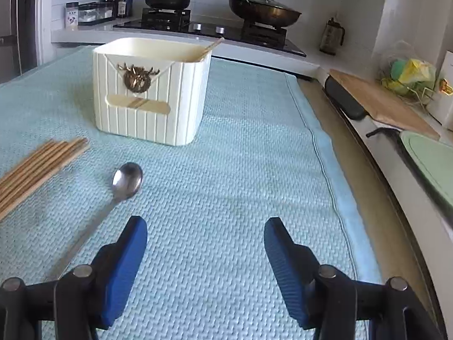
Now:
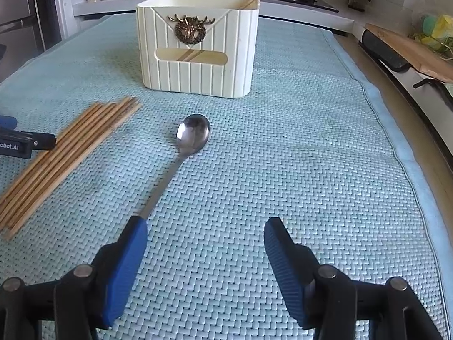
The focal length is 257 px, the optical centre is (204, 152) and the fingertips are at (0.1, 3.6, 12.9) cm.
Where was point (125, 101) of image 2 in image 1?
[76, 140]
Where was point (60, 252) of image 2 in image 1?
[2, 274]
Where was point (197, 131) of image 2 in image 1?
[130, 179]
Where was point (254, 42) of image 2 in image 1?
[199, 93]
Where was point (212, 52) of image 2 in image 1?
[156, 102]
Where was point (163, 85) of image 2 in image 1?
[112, 128]
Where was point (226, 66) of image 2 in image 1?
[169, 116]
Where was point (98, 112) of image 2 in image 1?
[51, 149]
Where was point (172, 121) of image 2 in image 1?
[114, 165]
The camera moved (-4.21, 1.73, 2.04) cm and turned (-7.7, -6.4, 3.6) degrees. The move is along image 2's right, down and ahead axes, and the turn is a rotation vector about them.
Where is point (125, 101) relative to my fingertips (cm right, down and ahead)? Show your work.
Match in image 1: (76, 140)
Lens distortion: too large to triangulate
Depth by eye ≈ 33.5 cm
Right of the camera ≈ -10.8 cm
Down from the camera ≈ -7.0 cm
From the fingertips = (right, down, depth) - fingertips = (-10.8, -7.0, 33.5) - (0.1, 3.6, 12.9) = (-10.9, -10.6, 20.6) cm
Is that point where the fingertips would close? no
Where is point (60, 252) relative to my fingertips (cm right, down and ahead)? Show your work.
Match in image 1: (2, 274)
Lens distortion: too large to triangulate
Depth by eye ≈ 17.3 cm
Right of the camera ≈ -11.6 cm
Down from the camera ≈ 8.1 cm
From the fingertips = (right, down, depth) - fingertips = (-11.6, 8.1, 17.3) - (0.1, 3.6, 12.9) = (-11.7, 4.5, 4.4) cm
Is that point where the fingertips would close? no
